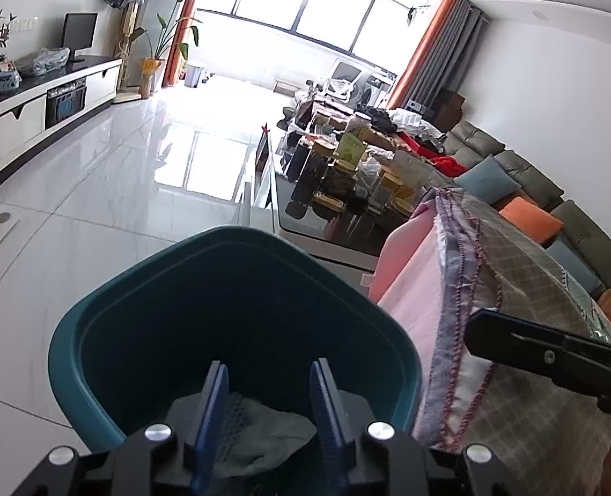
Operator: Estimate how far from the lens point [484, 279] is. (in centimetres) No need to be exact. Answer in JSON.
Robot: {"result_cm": 21}
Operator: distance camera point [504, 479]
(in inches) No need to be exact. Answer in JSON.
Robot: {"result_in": 2}
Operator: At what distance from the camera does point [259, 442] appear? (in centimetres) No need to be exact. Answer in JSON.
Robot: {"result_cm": 26}
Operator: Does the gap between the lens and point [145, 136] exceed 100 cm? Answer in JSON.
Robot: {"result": true}
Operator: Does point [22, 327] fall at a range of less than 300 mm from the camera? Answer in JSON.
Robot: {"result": false}
